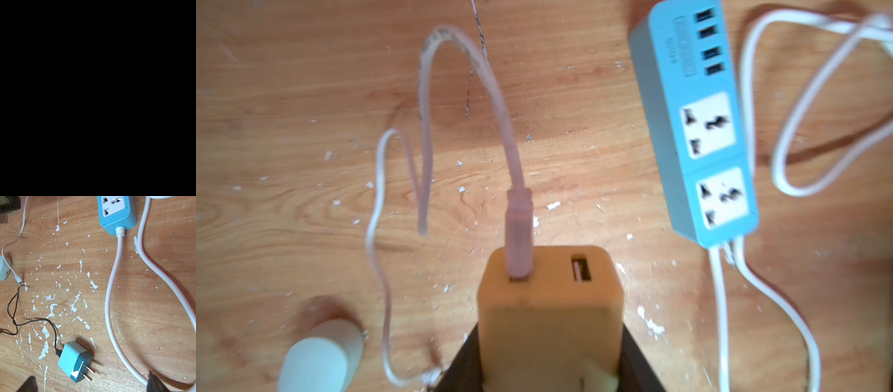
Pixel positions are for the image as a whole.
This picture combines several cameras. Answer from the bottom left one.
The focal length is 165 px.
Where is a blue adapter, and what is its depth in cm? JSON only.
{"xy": [77, 361], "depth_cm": 24.9}
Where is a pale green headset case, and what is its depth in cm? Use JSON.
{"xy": [0, 268], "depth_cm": 39.2}
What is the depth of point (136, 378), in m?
0.229
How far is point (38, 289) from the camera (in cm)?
35.1
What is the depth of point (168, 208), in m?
0.231
